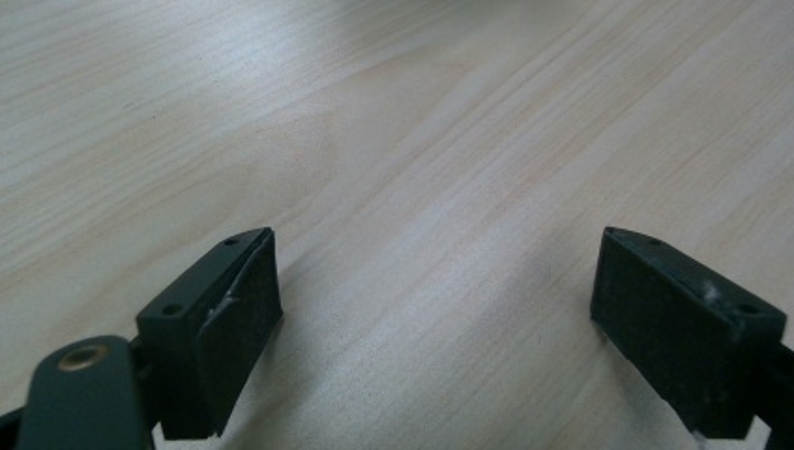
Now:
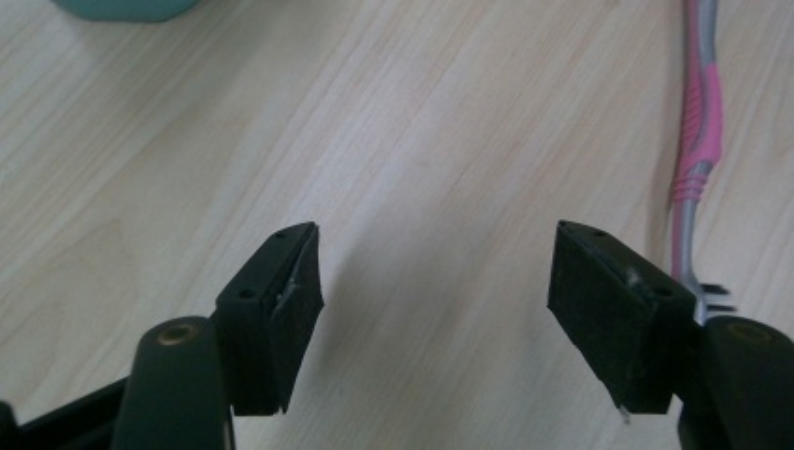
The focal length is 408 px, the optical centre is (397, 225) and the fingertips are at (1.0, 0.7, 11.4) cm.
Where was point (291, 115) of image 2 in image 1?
[514, 71]
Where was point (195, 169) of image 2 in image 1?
[414, 92]
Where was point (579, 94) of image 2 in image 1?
out of view
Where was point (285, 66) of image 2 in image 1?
[514, 37]
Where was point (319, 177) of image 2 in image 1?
[536, 125]
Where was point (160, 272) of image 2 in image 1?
[356, 166]
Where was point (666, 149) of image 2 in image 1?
out of view
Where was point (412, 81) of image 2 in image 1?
[639, 70]
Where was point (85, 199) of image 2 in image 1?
[306, 92]
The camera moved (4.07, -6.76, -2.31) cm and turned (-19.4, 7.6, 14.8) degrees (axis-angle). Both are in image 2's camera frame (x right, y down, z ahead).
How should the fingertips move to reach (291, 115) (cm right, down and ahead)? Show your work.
Match in image 1: (514, 71)
Lens distortion: small
Corrected for the turn = (514, 71) rotated by (19.4, -7.6, -14.8) degrees = (406, -135)
Disparity in y = -135 - 115 = -250 px
Pixels from centre = -135 - 225 = -360 px
Depth = (focal length · move down - pixels from centre · move ahead) / disparity = (408 · (-6.76) - (-360) · (-2.31)) / (-250) = (-2758.08 - 831.6) / (-250) = -3589.68 / (-250) = 14.4 cm
Right of the camera = (x - centre x) · depth / focal length = (291 - 397) · 14.4 / 408 = -3.7 cm
Down from the camera = (y - centre y) · depth / focal length = (115 - 225) · 14.4 / 408 = -3.9 cm
Offset = (right, down, depth) - fingertips = (-3.7, -3.9, 14.4) - (1.0, 0.7, 11.4) = (-4.7, -4.6, 3.0) cm
Would closing now pinch that exact spot? no
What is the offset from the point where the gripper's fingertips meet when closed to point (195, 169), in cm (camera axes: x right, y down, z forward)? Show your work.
Match in image 1: (414, 92)
Lens distortion: small
Corrected for the turn = (414, 92) rotated by (19.4, -7.6, -14.8) degrees = (295, -81)
Disparity in y = -81 - 169 = -250 px
Pixels from centre = -81 - 225 = -306 px
Depth = (focal length · move down - pixels from centre · move ahead) / disparity = (408 · (-6.76) - (-306) · (-2.31)) / (-250) = (-2758.08 - 706.86) / (-250) = -3464.94 / (-250) = 13.9 cm
Right of the camera = (x - centre x) · depth / focal length = (195 - 397) · 13.9 / 408 = -6.9 cm
Down from the camera = (y - centre y) · depth / focal length = (169 - 225) · 13.9 / 408 = -1.9 cm
Offset = (right, down, depth) - fingertips = (-6.9, -1.9, 13.9) - (1.0, 0.7, 11.4) = (-7.9, -2.6, 2.5) cm
Would closing now pinch that exact spot? no
